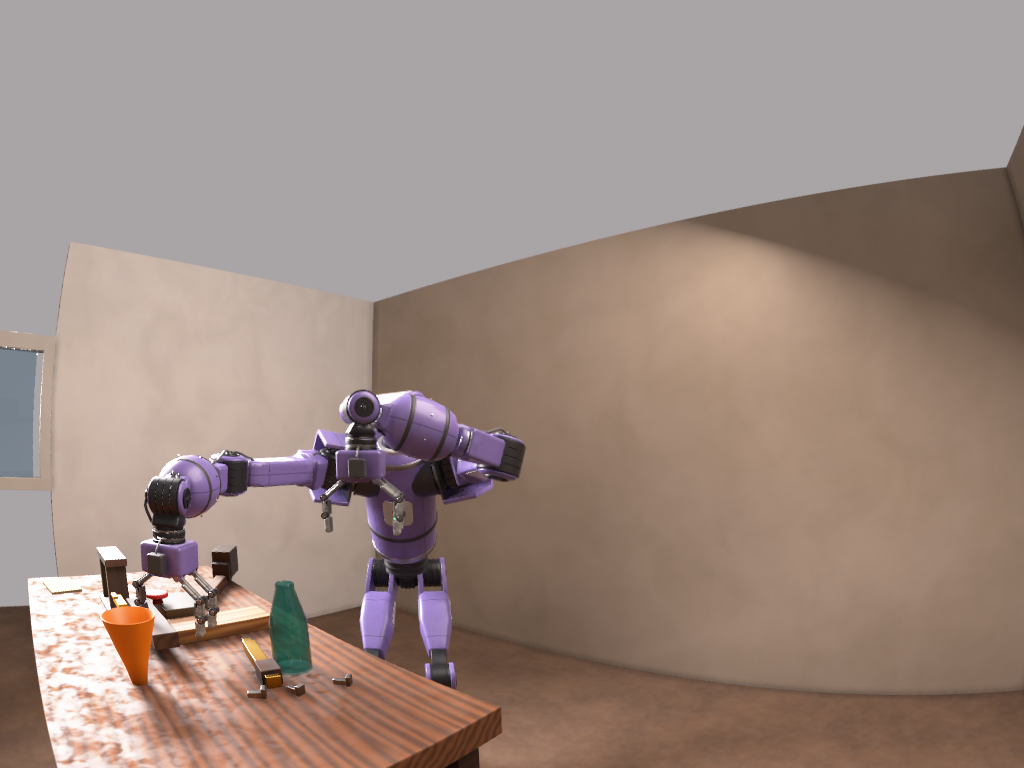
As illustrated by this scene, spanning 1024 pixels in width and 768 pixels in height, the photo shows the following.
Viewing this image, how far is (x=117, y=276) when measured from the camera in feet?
7.41

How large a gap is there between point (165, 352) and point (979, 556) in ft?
13.21

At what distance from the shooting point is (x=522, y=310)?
9.501 ft

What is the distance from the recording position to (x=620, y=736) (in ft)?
5.52

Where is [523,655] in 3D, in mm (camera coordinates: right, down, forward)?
(62, 1464, 2573)

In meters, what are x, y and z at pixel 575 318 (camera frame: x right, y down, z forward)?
(0.328, -0.338, 2.682)

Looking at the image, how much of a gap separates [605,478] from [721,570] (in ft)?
2.37

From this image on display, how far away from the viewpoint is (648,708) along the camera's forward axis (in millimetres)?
1888

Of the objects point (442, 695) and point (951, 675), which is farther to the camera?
point (951, 675)

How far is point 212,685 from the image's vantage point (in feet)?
2.15

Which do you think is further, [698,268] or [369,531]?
[369,531]

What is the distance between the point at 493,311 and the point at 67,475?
2559mm

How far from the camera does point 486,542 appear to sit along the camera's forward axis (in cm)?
293.5

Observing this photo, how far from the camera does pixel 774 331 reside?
205.5cm

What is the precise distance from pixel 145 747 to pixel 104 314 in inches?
101.94

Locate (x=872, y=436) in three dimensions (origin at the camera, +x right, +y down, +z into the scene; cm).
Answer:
(145.3, 21.2, 176.4)

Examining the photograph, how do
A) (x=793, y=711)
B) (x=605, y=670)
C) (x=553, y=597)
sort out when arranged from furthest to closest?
(x=553, y=597) > (x=605, y=670) > (x=793, y=711)

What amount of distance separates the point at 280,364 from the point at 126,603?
8.109 feet

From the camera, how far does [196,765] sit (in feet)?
1.43

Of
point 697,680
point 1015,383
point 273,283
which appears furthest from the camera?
point 273,283

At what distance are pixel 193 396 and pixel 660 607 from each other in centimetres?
272.6

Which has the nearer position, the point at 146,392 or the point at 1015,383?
the point at 1015,383

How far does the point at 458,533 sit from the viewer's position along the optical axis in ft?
10.08
